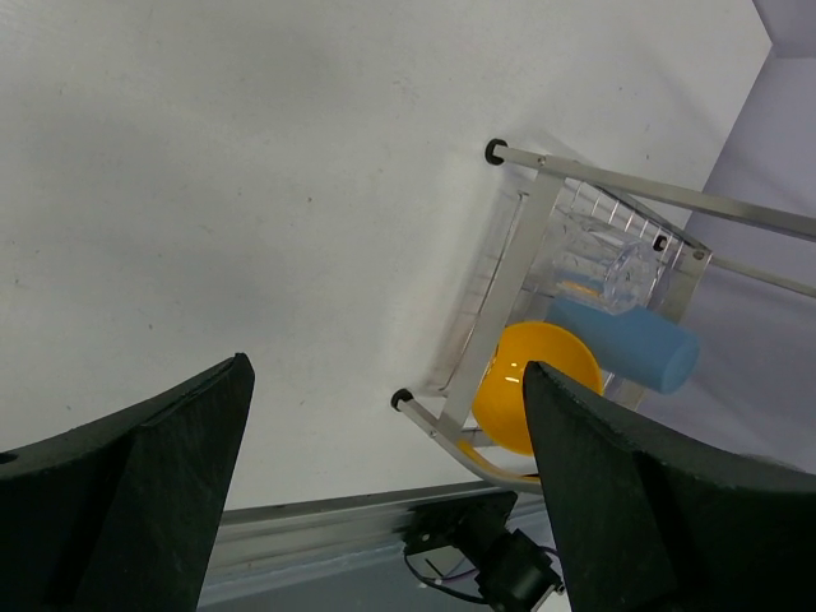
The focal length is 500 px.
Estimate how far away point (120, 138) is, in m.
0.286
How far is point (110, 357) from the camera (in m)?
0.330
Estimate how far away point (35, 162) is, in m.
0.268
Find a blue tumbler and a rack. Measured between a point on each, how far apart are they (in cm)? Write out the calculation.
Blue tumbler: at (635, 344), depth ≈ 46.0 cm
Rack: at (502, 298), depth ≈ 44.7 cm
Difference across the image ≈ 13.3 cm
Depth difference = 46.0 - 44.7 = 1.3 cm
Total distance = sqrt(difference across the image^2 + depth difference^2) = sqrt(13.3^2 + 1.3^2) = 13.4 cm
